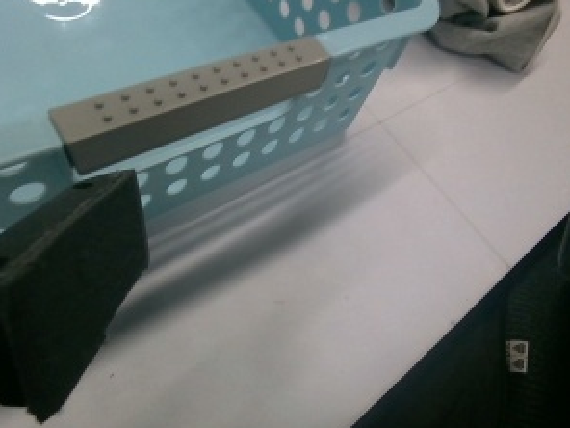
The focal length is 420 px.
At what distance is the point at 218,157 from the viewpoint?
0.168 m

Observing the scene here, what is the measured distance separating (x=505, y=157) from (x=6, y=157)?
24.7cm

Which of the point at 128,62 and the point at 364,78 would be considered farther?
the point at 128,62

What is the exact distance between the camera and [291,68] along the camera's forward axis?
125mm

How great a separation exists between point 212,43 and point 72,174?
0.151m

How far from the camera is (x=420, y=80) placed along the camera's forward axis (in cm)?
26.3

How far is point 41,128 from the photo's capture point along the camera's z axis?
3.92 inches

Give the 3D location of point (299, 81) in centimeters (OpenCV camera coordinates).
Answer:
(0.5, -4.1, 13.2)

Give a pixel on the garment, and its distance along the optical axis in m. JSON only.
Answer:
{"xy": [501, 24], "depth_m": 0.252}

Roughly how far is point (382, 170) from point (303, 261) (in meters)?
0.071

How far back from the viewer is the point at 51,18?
0.730 ft

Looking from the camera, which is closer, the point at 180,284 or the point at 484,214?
the point at 180,284

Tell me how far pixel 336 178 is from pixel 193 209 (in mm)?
72

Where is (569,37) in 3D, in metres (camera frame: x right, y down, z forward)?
(0.238, -0.148, 0.328)

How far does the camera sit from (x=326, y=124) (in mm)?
202

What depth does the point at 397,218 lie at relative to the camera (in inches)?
8.18

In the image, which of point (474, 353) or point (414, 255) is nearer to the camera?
point (414, 255)

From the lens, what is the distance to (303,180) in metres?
0.208
